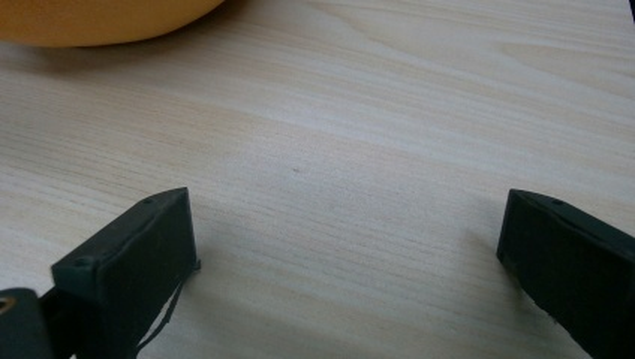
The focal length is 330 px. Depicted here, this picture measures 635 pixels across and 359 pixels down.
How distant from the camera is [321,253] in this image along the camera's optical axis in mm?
100

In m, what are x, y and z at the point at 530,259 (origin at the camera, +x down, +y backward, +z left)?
(0.019, -0.078, -0.052)

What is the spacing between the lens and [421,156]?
0.117m

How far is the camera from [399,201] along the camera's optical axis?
10.8cm

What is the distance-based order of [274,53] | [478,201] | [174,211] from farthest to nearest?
[274,53], [478,201], [174,211]

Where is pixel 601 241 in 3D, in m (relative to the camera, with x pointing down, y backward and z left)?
(0.012, -0.062, -0.055)

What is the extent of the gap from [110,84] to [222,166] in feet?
0.208

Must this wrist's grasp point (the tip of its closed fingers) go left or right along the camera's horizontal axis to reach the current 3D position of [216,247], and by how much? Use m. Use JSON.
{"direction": "left", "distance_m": 0.040}

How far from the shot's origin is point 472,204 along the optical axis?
0.109m

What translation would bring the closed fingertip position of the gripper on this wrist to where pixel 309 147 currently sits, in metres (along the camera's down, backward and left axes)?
(-0.020, -0.005, 0.012)

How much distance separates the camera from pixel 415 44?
143 millimetres

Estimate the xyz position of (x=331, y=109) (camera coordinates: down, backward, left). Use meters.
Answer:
(-0.027, -0.126, -0.006)

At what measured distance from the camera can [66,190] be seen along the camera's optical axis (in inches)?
4.31

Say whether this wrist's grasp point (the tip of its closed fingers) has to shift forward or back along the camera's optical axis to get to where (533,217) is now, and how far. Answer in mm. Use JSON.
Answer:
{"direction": "back", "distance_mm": 36}

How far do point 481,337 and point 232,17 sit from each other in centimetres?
15.8

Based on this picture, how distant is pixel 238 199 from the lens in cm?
10.8

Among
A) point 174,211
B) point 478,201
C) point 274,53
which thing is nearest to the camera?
point 174,211

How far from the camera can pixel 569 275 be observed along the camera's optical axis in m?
0.068

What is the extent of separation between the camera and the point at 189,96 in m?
0.128

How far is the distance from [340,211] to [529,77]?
0.101m

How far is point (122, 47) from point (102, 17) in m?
0.038

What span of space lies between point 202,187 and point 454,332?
0.089 m

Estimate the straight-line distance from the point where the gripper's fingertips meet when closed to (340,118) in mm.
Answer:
34

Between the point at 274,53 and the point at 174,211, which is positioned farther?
the point at 274,53

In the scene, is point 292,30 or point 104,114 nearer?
point 104,114

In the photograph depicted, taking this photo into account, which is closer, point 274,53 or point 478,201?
point 478,201

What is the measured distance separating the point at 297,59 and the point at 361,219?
0.247 ft
